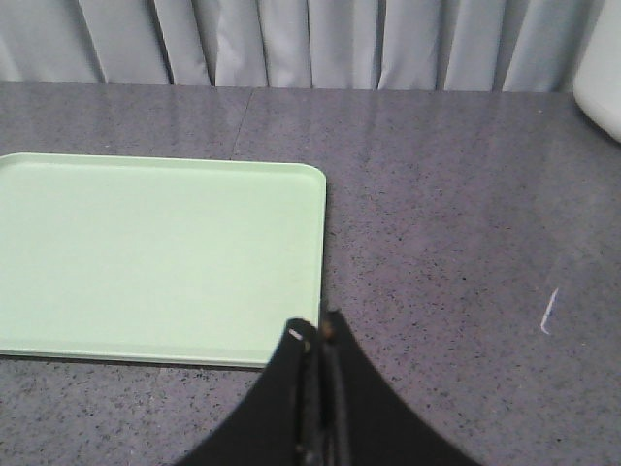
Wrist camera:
Find the depth of the spot at (16,297).
a) 785 millimetres
b) 389 millimetres
Answer:
b
Find the depth of the spot at (436,34).
a) 1440 millimetres
b) 460 millimetres
c) 673 millimetres
d) 984 millimetres
Answer:
c
Find the depth of the spot at (512,106).
a) 337 millimetres
b) 961 millimetres
c) 677 millimetres
d) 478 millimetres
Answer:
c
Find the depth of the spot at (539,207).
a) 857 millimetres
b) 280 millimetres
c) 490 millimetres
Answer:
c
Find the depth of the spot at (49,280).
a) 405 millimetres
b) 889 millimetres
c) 184 millimetres
Answer:
a
Find the depth of the spot at (120,262).
a) 423 millimetres
b) 1409 millimetres
c) 232 millimetres
d) 772 millimetres
Answer:
a
How far from the camera would you say the spot at (498,398) is?
a) 324 millimetres
b) 677 millimetres
c) 1415 millimetres
d) 2959 millimetres
Answer:
a
